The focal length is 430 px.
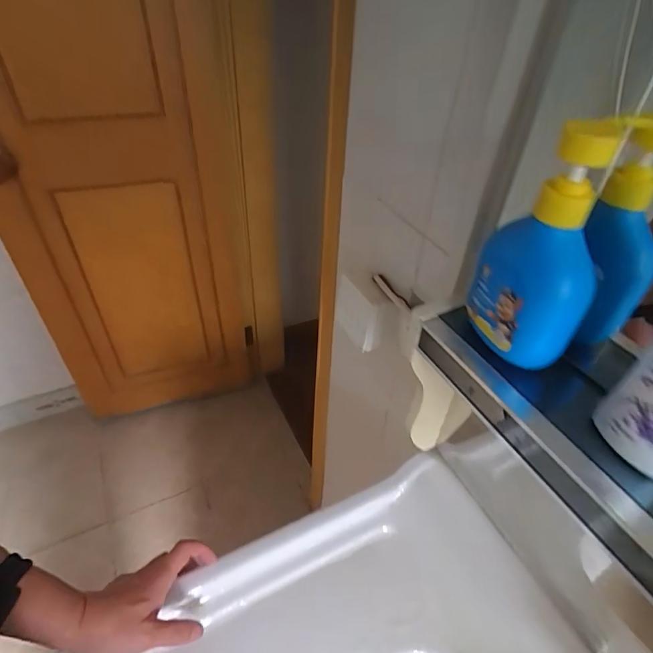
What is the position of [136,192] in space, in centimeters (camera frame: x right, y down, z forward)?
(-50.3, -35.6, 113.5)

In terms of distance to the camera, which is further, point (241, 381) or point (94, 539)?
point (241, 381)

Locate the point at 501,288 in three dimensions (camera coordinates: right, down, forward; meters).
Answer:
(0.126, -0.027, 0.307)

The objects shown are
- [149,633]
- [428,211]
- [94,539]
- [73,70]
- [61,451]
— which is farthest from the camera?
[61,451]

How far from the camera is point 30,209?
107.3 centimetres

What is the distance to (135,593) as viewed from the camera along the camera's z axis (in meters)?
0.427

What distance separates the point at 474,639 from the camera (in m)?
0.463

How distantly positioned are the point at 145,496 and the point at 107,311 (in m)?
0.643

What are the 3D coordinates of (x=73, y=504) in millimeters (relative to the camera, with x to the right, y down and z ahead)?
(-819, 578, 1388)

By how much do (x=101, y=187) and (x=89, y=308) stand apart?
0.393m

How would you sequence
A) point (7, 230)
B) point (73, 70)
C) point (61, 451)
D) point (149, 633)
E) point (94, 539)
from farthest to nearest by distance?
point (61, 451), point (94, 539), point (7, 230), point (73, 70), point (149, 633)

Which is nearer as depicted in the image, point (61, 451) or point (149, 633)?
point (149, 633)

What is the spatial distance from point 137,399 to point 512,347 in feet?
5.132

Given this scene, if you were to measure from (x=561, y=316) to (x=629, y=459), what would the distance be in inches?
3.86

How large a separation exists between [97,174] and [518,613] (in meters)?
1.210

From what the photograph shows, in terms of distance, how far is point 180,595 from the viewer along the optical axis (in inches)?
18.57

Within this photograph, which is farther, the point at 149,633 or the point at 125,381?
the point at 125,381

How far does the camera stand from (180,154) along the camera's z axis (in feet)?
3.770

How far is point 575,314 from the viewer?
294mm

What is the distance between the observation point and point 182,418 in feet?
5.322

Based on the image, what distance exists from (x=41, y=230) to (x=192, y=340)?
54.6 centimetres

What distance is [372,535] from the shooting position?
550 millimetres

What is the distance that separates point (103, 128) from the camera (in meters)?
1.025
